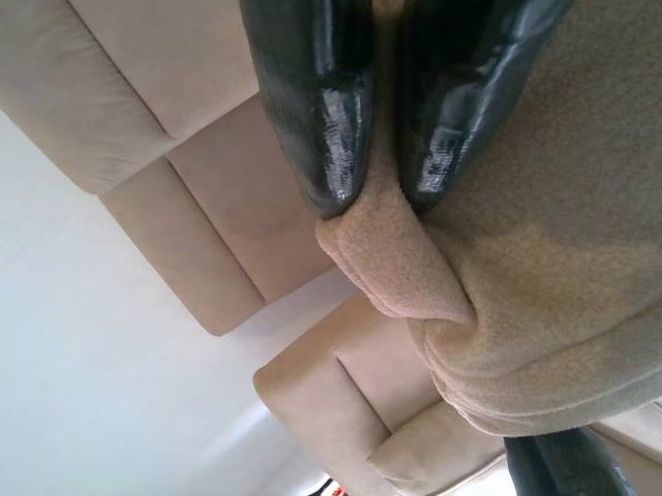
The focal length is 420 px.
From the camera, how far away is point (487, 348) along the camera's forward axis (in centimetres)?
9.9

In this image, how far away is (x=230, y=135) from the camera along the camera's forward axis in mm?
1019

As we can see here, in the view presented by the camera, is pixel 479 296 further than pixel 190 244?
No

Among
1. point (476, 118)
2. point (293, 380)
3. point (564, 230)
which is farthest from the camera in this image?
point (293, 380)

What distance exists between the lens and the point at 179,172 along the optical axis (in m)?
1.01

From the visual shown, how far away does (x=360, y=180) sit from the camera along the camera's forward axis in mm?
77

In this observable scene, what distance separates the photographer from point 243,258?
1.14 meters

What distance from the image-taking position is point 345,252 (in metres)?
0.08

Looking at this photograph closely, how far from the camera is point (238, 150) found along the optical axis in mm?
1042

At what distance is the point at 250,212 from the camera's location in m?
1.11

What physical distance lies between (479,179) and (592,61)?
29mm

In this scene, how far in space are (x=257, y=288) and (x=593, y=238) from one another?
1111 mm

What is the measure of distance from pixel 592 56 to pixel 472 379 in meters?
0.08

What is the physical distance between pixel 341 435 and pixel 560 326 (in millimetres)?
878

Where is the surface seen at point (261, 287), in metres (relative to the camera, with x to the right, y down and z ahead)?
(-0.196, 0.124, 1.174)

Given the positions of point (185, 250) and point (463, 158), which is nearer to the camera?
point (463, 158)

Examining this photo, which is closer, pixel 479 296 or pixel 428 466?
pixel 479 296

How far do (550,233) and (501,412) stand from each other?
55 mm

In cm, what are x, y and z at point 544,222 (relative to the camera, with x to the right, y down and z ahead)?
(4.7, -0.5, 9.1)

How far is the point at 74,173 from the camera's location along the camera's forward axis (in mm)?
869

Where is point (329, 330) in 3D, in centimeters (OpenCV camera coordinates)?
(-0.4, 17.9, 86.7)

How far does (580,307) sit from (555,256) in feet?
0.04

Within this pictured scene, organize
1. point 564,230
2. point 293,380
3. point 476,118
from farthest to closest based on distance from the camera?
point 293,380
point 564,230
point 476,118
